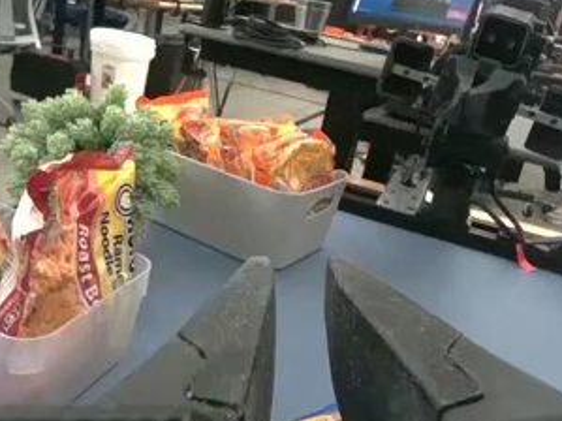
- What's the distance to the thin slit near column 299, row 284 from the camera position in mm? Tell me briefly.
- About 556 mm.
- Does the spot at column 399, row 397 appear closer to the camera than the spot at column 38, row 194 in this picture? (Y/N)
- Y.
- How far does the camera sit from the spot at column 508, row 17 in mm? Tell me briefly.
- Depth: 561 mm.
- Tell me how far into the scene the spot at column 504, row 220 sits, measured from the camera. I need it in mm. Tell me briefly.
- About 744 mm from the camera.
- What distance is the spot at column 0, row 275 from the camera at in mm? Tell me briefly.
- Roughly 337 mm.
